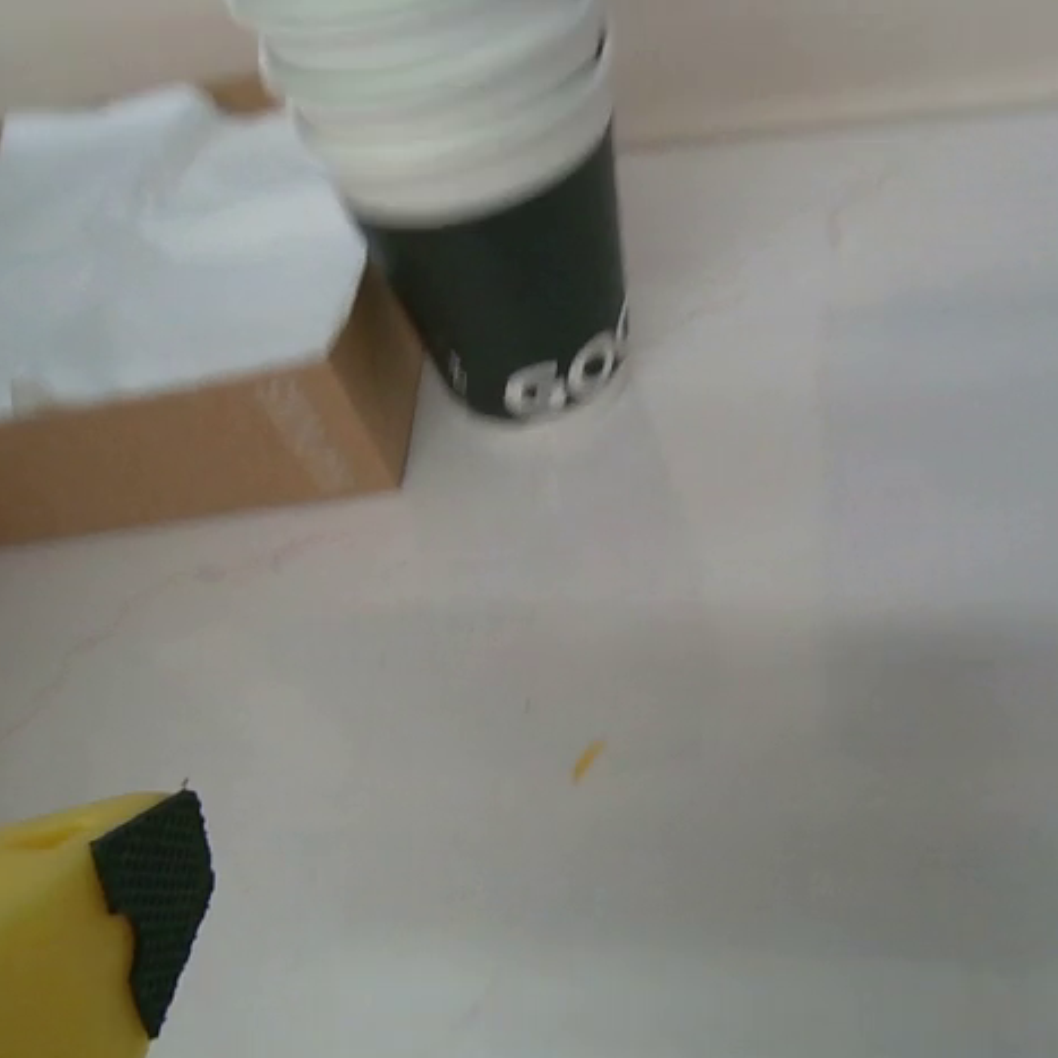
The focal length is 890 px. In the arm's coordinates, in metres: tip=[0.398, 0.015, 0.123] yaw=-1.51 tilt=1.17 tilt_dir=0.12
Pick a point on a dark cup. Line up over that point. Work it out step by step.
Dark cup: at (526, 286)
Where the gripper would land: (718, 1042)
Gap right in the picture ≈ -0.040 m
Gap up in the picture ≈ 0.184 m
Picture right, in the arm's axes = (cos(yaw), sin(yaw)) = (cos(-1.51), sin(-1.51)) = (0.061, -0.998)
Picture up, in the arm's axes = (-sin(yaw), cos(yaw)) = (0.998, 0.061)
Move = gap right × picture right + gap up × picture up = -0.040 × (0.061, -0.998) + 0.184 × (0.998, 0.061) = (0.181, 0.051) m
Goal = tip + move = (0.398, 0.015) + (0.181, 0.051) = (0.579, 0.066) m
Length of the move = √(0.181² + 0.051²) = 0.188 m
Lined up before the move (within 0.02 m)? 0.188 ≥ 0.02, so no
